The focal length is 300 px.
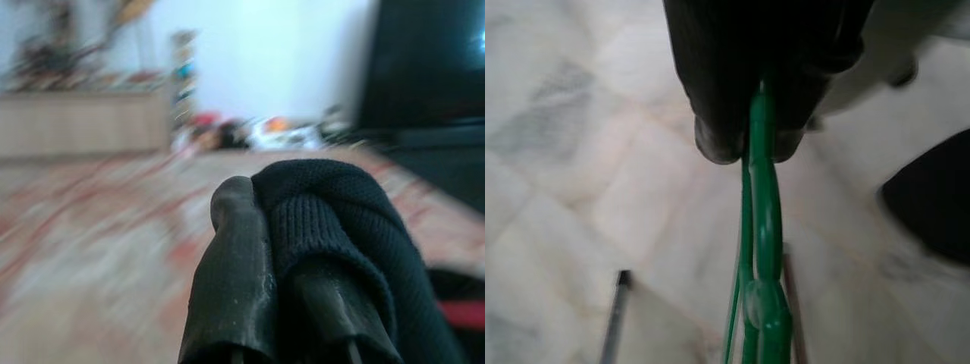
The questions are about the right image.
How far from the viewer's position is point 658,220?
1.956 ft

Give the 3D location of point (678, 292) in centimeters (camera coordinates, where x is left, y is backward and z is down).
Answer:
(9.6, -59.3, 20.5)

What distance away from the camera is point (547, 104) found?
61.0 centimetres

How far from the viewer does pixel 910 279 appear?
1.932 ft

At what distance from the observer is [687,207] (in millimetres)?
596

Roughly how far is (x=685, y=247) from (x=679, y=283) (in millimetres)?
72

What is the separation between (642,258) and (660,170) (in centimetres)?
17.7

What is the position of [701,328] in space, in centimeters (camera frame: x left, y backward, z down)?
(5.2, -59.1, 27.3)

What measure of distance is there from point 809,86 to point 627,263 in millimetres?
600

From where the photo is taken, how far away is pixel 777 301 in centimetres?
6.7

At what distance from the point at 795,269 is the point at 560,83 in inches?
23.73

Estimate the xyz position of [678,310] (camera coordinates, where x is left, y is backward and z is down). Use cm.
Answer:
(9.8, -59.2, 23.9)

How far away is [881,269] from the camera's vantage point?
0.59m

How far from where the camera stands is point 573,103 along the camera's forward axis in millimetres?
604

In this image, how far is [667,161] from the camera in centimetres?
59.6

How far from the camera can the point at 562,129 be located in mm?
602

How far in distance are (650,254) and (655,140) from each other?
22.5cm

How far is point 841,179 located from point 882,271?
0.20 m
